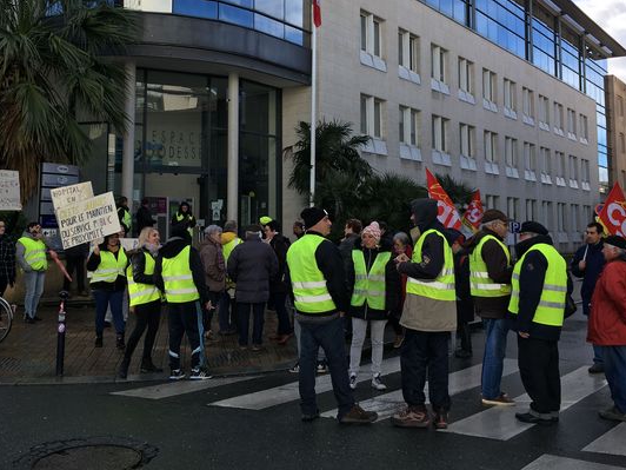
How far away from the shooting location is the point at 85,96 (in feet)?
45.3

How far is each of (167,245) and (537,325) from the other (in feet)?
13.7

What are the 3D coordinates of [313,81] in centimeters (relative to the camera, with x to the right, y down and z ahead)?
(2, -435, 1793)

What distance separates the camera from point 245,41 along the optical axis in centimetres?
1945

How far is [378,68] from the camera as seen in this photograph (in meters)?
25.3

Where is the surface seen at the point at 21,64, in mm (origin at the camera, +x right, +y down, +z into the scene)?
(-6333, -3710, 13676)

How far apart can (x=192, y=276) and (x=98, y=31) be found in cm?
956

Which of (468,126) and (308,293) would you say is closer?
(308,293)

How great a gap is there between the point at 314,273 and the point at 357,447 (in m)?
1.52

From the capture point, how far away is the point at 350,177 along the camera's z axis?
53.2 ft

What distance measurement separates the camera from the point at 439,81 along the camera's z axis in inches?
1162

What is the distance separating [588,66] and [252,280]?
48.7 meters

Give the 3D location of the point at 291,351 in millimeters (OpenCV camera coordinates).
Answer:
(-322, 1723, 9335)

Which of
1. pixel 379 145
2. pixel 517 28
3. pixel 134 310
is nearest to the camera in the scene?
pixel 134 310

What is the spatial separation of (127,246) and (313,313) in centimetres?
524

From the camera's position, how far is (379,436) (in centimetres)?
511

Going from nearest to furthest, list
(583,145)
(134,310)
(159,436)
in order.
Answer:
(159,436)
(134,310)
(583,145)

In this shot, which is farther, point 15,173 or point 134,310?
point 15,173

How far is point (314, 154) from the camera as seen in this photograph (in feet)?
59.6

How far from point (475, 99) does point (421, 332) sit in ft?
95.6

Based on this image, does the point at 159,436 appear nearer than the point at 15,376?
Yes

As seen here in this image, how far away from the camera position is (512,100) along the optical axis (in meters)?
36.9

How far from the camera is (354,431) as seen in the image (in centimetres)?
524
